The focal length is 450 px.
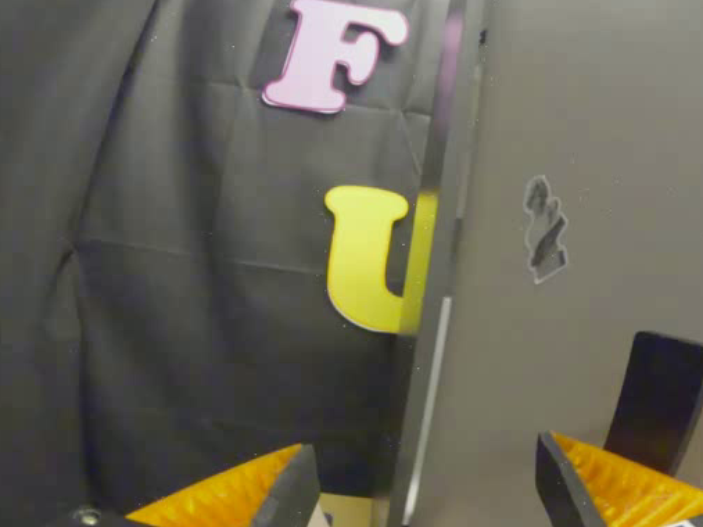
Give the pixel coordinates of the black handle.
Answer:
(666, 400)

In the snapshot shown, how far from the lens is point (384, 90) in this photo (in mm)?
933

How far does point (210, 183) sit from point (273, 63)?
0.345 m

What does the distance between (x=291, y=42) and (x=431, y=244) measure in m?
0.826

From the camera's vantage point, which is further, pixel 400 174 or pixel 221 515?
pixel 400 174

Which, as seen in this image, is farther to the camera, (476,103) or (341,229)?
(341,229)

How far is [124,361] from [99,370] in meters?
0.071

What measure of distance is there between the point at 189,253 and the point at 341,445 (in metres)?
0.602

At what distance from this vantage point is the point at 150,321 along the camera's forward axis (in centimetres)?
89.4

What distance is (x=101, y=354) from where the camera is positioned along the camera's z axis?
2.826ft

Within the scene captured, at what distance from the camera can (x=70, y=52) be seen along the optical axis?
2.280 feet

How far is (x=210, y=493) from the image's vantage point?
10.2 cm

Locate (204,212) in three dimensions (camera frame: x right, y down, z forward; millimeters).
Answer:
(-319, -117, 912)

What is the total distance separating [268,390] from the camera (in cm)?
94.4

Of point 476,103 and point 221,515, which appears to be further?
point 476,103

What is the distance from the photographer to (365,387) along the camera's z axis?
3.173 ft

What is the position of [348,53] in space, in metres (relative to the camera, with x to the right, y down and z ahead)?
(-0.020, -0.544, 0.912)

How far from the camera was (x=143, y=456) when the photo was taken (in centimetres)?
87.6
